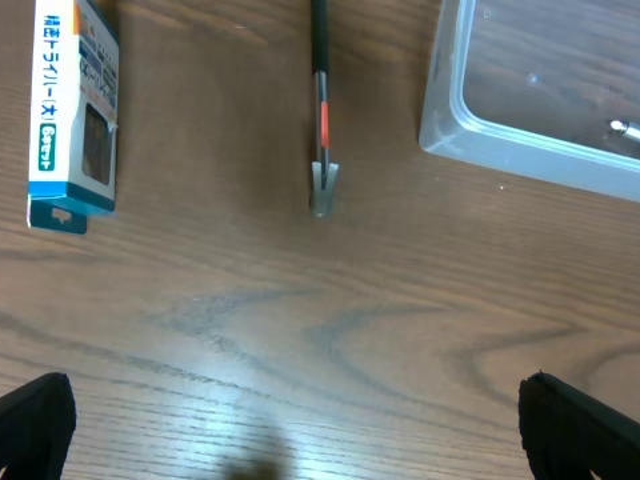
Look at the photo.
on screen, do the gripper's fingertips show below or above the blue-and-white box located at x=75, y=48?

The gripper's fingertips appear below the blue-and-white box located at x=75, y=48 in the image.

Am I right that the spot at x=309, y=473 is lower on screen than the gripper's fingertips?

Yes.

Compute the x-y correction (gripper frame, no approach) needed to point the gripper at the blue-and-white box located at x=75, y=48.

Move 13.8cm to the left and 6.3cm up.

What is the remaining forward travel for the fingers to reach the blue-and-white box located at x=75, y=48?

20.1cm from the fingertips.

